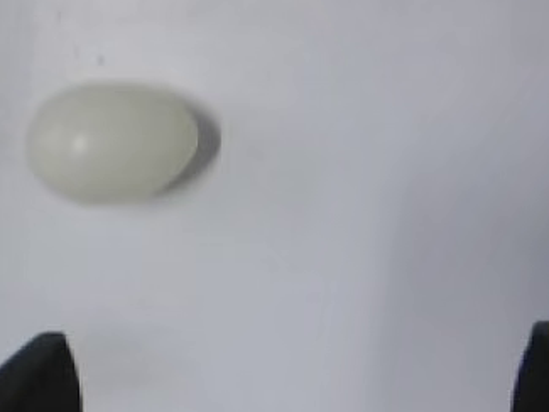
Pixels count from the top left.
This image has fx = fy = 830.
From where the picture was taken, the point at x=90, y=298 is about 326mm away.
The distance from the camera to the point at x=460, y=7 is 301mm.
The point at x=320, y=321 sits 319mm from the camera.
